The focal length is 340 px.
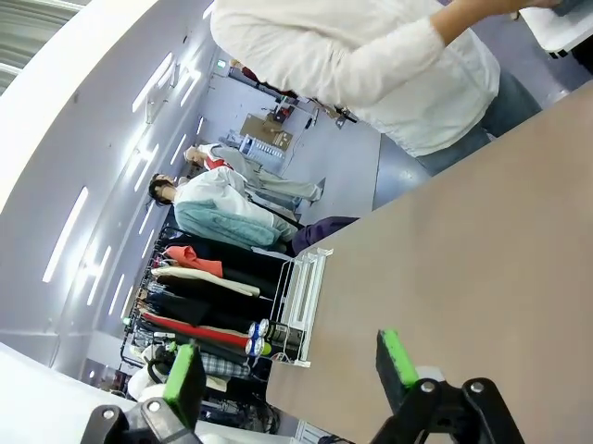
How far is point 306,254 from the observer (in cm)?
125.1

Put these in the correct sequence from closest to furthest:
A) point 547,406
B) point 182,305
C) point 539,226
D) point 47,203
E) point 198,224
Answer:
point 547,406, point 539,226, point 182,305, point 198,224, point 47,203

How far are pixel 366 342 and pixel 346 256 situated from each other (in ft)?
0.990

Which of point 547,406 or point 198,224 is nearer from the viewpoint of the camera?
point 547,406

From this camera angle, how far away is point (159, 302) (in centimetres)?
174.5

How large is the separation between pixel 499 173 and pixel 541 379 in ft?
1.194

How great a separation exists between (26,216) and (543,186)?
3.357 m

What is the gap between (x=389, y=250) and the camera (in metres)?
0.779

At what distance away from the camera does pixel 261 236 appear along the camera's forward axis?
2.146 m

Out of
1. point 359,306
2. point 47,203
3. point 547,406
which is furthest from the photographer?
point 47,203

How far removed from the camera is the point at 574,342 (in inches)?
11.70

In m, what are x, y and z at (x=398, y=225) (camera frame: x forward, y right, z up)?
(0.781, 0.244, 0.008)

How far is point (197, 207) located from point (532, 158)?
191.9 centimetres

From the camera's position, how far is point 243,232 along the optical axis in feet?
6.990

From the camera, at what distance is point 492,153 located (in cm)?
56.1

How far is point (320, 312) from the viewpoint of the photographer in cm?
98.5

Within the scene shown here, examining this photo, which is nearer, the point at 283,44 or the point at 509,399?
the point at 509,399

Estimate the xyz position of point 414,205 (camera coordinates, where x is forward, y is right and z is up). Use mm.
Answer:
(750, 274, 53)

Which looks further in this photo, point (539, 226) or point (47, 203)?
point (47, 203)

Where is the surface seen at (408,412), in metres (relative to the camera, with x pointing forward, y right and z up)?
(0.083, 0.032, -0.053)

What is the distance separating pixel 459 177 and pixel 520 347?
0.375 m

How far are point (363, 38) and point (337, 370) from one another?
74.5 cm

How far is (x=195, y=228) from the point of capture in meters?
2.103
